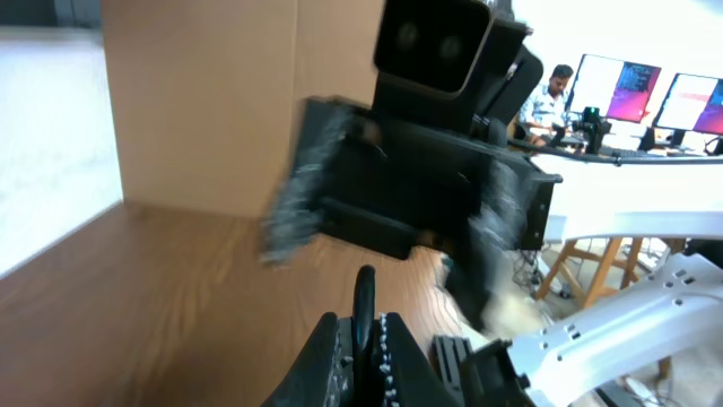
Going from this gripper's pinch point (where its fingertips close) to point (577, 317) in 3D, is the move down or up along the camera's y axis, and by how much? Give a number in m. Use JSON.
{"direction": "down", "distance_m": 0.079}

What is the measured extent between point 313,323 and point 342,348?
586 mm

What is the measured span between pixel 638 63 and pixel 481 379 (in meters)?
2.705

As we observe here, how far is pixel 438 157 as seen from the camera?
6.59 inches

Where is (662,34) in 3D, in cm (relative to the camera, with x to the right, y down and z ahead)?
(273.3, -155.2, 332.5)

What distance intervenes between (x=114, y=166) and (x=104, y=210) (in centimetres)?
10.8

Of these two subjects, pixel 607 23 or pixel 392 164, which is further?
pixel 607 23

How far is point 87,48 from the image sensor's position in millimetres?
746

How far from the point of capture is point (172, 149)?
34.50 inches

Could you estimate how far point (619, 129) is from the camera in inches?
78.01

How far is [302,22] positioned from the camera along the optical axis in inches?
30.25

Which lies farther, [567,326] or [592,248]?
[592,248]

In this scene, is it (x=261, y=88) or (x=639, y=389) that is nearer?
(x=261, y=88)

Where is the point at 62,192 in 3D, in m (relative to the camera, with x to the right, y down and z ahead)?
(-0.610, -0.023, 0.734)

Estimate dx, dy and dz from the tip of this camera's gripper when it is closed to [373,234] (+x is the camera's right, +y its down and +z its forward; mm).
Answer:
(6, -18, 88)

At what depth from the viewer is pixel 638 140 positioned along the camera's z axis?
1.990 m

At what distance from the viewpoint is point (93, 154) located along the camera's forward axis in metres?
0.801

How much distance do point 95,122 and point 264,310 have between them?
0.574 m

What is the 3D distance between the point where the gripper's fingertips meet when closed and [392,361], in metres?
0.026

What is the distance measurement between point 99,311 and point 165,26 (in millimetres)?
581

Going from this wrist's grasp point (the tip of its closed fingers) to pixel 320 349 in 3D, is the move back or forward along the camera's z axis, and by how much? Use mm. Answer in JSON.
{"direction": "back", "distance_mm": 23}

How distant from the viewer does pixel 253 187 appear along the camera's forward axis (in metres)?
0.912

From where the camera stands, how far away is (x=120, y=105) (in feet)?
2.749

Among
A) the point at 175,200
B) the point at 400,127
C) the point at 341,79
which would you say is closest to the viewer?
the point at 400,127

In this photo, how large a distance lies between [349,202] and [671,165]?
275 millimetres

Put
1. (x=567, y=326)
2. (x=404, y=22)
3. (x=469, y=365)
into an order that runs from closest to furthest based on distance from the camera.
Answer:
(x=404, y=22)
(x=567, y=326)
(x=469, y=365)

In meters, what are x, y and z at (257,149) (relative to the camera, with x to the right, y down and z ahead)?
(-0.255, -0.129, 0.875)
